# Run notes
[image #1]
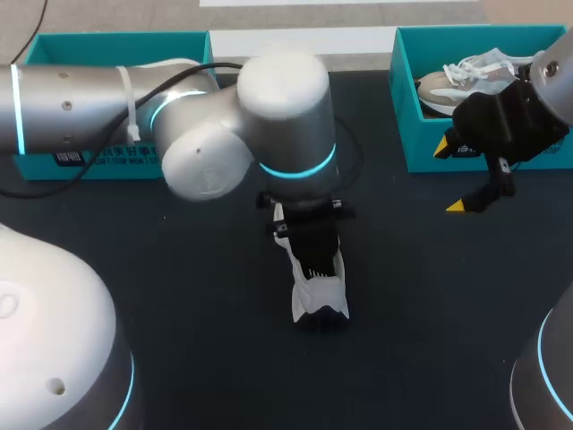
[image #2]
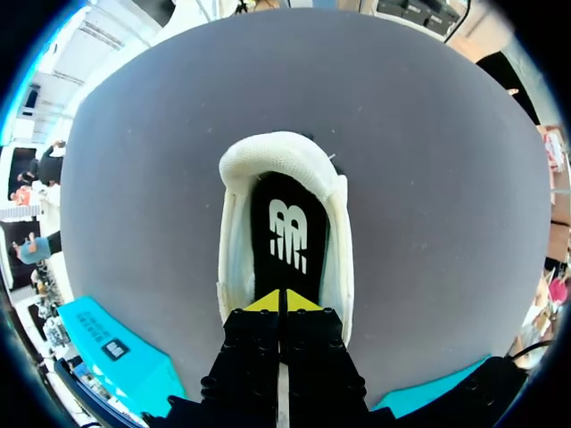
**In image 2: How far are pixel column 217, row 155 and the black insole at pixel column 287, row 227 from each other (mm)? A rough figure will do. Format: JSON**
{"value_mm": 119}

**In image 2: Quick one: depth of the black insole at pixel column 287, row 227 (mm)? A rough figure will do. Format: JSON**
{"value_mm": 141}

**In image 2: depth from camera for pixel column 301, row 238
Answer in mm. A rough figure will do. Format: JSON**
{"value_mm": 140}

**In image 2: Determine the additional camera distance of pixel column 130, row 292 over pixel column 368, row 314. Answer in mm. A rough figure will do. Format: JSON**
{"value_mm": 56}

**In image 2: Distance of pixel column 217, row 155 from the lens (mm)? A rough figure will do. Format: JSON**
{"value_mm": 192}

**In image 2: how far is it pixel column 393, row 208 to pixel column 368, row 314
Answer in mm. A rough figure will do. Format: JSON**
{"value_mm": 121}

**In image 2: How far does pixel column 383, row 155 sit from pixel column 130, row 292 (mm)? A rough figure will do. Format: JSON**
{"value_mm": 430}

